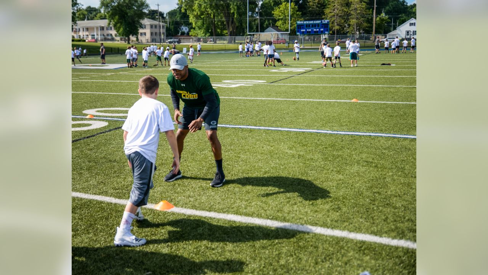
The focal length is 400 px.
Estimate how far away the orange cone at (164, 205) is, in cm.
455.9
